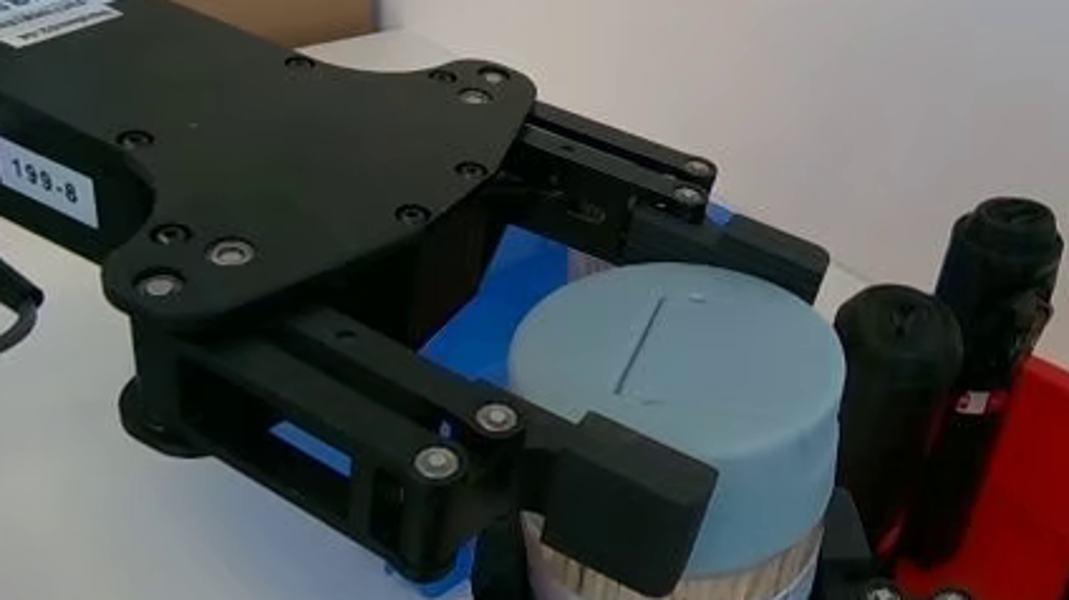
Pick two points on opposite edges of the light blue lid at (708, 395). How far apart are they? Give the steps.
True size ≈ 4.5 cm
Endpoints: (594, 277), (821, 513)
Size in the image = √((821 − 594)² + (513 − 277)²) = 327 px
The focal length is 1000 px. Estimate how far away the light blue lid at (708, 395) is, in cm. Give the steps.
Depth = focal length × true size ÷ size in the image = 1000 × 4.5 ÷ 327 = 13.8 cm
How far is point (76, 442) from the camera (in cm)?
42.9
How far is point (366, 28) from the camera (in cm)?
89.0
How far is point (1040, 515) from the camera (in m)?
0.44
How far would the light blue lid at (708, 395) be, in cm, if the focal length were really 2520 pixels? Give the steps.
Depth = focal length × true size ÷ size in the image = 2520 × 4.5 ÷ 327 = 34.7 cm
